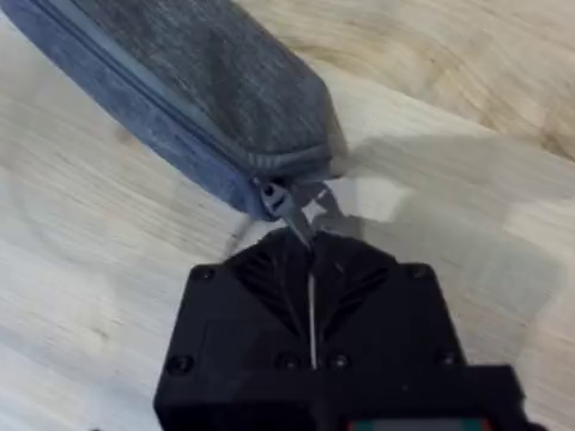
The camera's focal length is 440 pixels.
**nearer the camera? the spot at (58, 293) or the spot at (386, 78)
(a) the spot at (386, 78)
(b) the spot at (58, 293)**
(a)

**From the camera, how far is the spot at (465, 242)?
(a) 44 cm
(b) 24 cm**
(b)

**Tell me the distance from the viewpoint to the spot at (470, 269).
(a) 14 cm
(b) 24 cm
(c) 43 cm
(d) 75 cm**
(b)

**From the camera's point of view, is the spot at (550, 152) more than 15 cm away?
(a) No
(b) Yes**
(b)

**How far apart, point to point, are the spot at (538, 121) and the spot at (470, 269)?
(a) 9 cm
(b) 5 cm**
(a)

